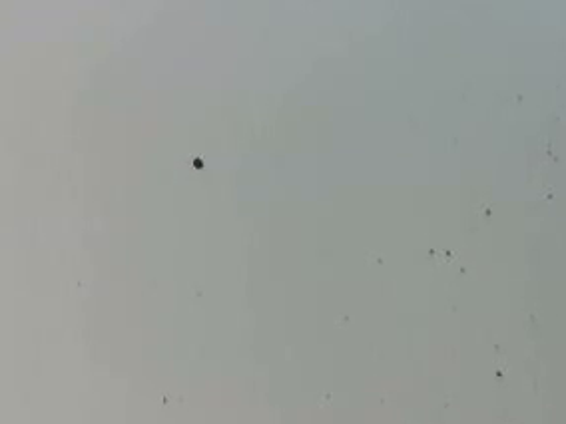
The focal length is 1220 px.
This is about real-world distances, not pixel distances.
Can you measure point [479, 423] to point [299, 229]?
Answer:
2.6 inches
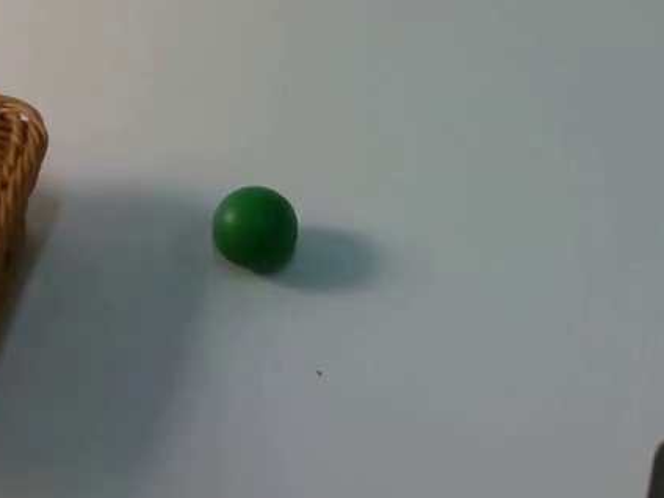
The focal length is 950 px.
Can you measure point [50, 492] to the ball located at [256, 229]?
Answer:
6.1 inches
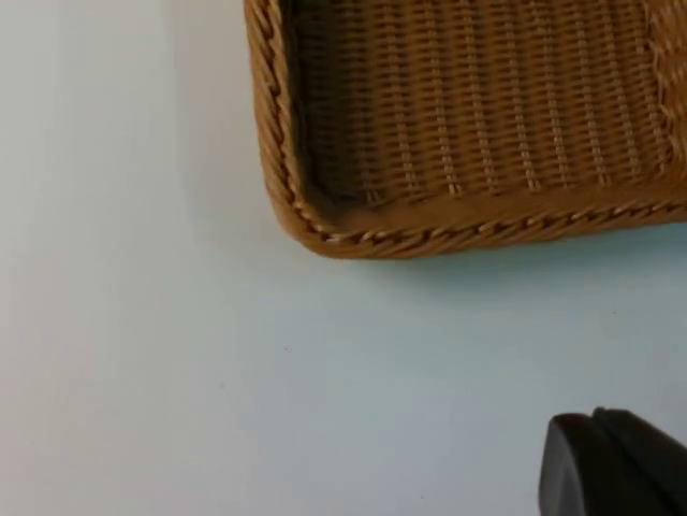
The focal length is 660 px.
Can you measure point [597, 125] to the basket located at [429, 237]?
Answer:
6.5 inches
